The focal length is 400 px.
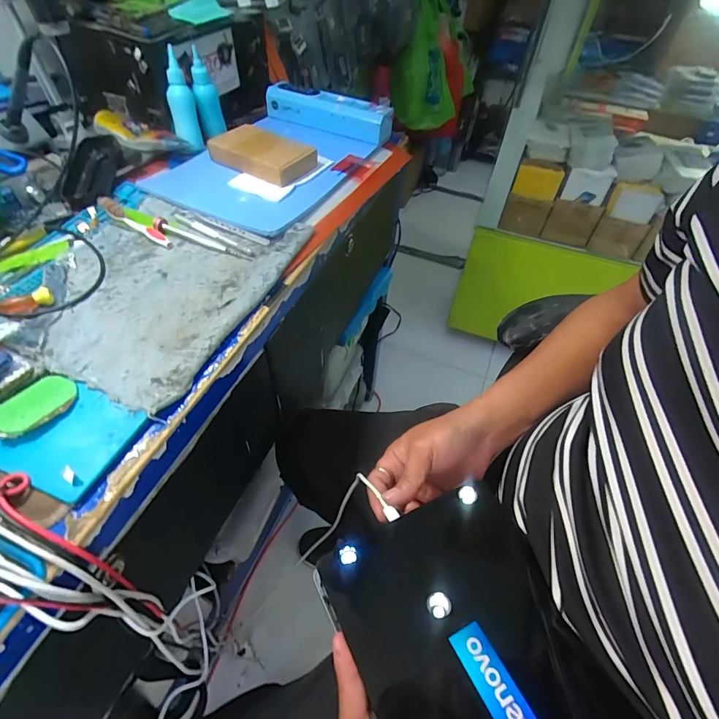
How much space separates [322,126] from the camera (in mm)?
654

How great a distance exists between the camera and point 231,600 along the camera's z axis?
85.9 cm

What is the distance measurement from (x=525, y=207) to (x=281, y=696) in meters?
1.150

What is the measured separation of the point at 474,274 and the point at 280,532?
3.057 ft

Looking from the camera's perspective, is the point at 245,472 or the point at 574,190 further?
the point at 574,190

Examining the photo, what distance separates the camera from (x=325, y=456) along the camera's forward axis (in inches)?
25.63

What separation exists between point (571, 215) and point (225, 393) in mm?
1050

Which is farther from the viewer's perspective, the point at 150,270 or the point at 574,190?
the point at 574,190

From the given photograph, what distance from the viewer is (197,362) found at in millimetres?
355

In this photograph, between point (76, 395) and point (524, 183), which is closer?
point (76, 395)

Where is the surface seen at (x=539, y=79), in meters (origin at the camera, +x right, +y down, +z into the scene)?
(0.497, -0.773, 1.115)

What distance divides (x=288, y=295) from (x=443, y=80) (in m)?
1.940

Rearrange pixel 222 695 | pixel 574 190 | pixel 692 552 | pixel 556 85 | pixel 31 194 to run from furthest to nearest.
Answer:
pixel 556 85
pixel 574 190
pixel 222 695
pixel 31 194
pixel 692 552

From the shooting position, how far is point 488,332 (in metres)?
1.448

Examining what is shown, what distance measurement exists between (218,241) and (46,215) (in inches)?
8.37

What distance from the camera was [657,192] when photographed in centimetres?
98.0

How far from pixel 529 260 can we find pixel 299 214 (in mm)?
1019

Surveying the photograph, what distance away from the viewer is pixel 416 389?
1.372m

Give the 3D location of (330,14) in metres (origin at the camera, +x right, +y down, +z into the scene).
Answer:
(-0.081, -0.970, 1.138)

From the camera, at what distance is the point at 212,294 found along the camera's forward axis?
1.346 ft

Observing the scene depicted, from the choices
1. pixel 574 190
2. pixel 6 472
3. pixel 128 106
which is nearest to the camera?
pixel 6 472

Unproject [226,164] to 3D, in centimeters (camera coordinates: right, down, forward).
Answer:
(-18.5, -27.2, 56.4)

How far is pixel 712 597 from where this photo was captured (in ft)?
0.779
